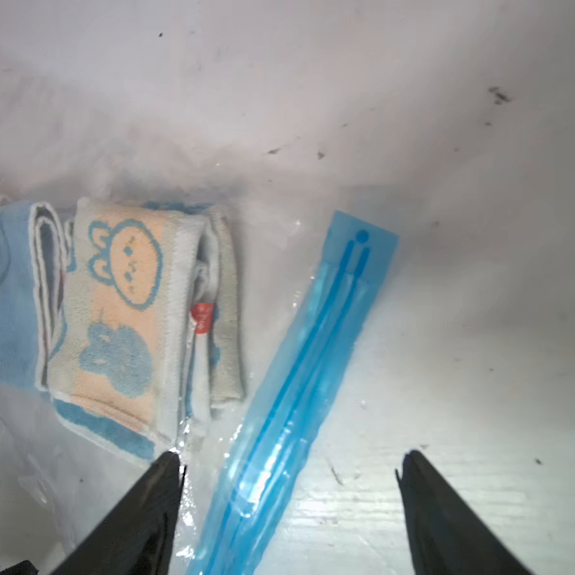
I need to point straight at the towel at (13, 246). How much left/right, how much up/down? Left 21.4cm and up 0.1cm
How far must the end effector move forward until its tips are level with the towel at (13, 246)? 16.8cm
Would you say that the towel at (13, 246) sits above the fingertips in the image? Yes
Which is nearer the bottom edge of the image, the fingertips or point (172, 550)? Point (172, 550)
